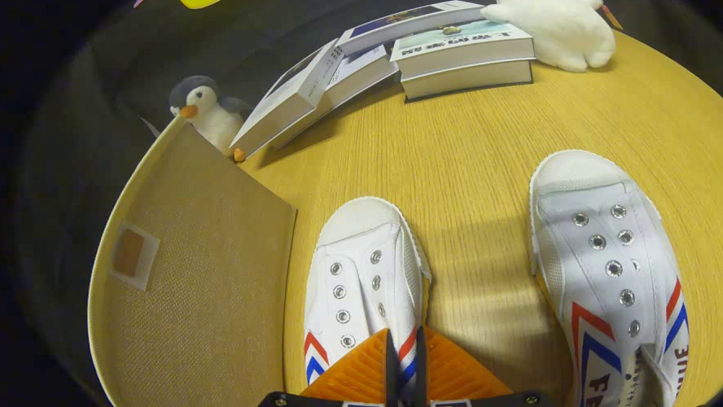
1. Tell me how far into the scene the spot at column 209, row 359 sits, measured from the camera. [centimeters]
About 13.7 centimeters.
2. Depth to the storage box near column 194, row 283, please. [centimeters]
Depth: 15.9 centimeters.
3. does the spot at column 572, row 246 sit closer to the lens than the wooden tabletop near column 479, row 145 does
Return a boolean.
true
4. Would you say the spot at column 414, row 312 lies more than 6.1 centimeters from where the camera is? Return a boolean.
true
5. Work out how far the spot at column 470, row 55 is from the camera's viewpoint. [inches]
9.4 inches.
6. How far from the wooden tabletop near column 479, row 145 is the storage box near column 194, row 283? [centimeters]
Just about 27.4 centimeters.
